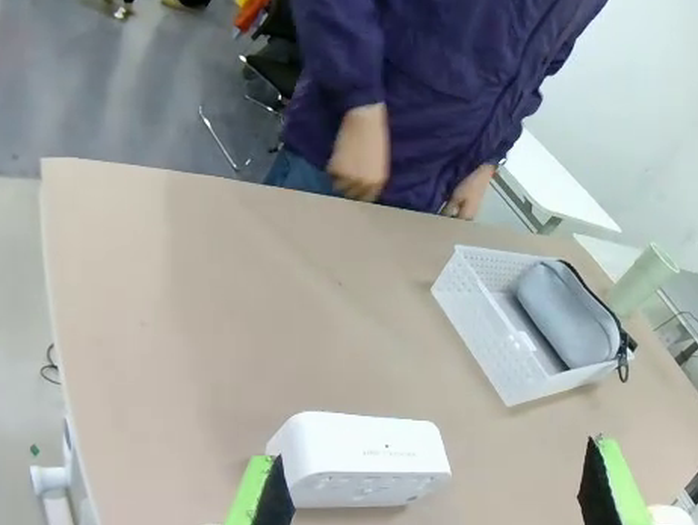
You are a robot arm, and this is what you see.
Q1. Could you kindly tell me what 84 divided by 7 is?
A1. 84 divided by 7 is 12.

Q2. I want to know how far pixel (617, 74) is from the basket seen at (491, 327). In meters, please. Format: JSON
A2. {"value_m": 2.555}

Q3. Estimate depth: the basket seen at (491, 327). In meters, please. Format: JSON
A3. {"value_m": 0.641}

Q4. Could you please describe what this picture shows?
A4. A person in a dark purple jacket stands beside a tan tabletop holding several objects, with green-and-black gripper fingers visible at the bottom edge.

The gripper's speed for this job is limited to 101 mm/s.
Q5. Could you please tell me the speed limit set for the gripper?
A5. The gripper's speed limit is 101 mm/s.

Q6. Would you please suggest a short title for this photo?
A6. Gripper's View of a Tabletop

Q7. Which is the far one, the white box seen at (360, 459) or pixel (617, 74)? Format: JSON
A7. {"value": "pixel (617, 74)"}

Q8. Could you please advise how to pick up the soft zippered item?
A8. Grip its sides gently.

Q9. Estimate the camera's range to pixel (307, 518). In meters, please. Format: JSON
A9. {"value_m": 0.390}

